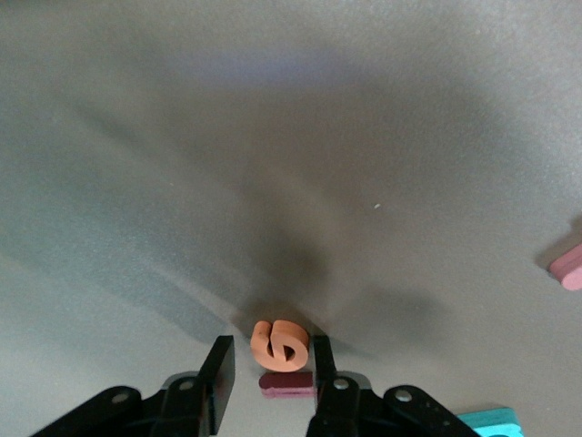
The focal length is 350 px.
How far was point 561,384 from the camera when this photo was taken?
0.152 m

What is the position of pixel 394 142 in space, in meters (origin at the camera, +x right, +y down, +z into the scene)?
(0.030, -0.024, 0.106)

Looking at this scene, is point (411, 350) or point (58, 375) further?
point (58, 375)

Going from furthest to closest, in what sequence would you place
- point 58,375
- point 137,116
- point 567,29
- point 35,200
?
point 58,375 > point 35,200 > point 137,116 > point 567,29

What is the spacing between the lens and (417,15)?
0.291 feet

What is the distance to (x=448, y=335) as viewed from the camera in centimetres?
14.5

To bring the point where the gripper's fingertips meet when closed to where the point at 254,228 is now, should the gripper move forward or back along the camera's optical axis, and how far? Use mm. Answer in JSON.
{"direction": "back", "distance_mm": 36}

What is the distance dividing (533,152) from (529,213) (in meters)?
0.021

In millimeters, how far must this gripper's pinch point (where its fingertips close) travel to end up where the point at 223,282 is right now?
47

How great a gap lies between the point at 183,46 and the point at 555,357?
18.0 cm

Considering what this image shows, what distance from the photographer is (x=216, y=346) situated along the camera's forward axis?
148 mm

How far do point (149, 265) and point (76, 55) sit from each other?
3.09 inches

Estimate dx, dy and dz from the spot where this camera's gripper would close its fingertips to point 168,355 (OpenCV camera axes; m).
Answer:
(-0.052, 0.004, 0.009)

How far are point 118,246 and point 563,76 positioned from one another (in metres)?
0.157

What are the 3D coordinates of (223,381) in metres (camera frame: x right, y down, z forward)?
(-0.028, 0.064, 0.141)

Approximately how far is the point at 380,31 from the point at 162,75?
0.207 feet

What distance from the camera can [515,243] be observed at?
0.391 ft

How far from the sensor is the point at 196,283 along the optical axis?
0.146 meters

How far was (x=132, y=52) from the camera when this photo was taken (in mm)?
101

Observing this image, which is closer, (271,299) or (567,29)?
(567,29)

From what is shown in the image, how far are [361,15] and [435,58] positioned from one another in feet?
0.074

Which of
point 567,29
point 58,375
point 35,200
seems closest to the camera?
point 567,29

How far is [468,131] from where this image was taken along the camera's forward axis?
0.102 meters

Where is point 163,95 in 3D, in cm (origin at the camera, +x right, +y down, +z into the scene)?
(-4.0, -3.9, 10.7)

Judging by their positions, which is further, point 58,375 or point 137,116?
point 58,375

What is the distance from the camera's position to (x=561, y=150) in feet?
0.334

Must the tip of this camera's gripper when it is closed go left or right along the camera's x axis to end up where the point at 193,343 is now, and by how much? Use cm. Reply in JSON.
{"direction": "left", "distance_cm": 3.7}
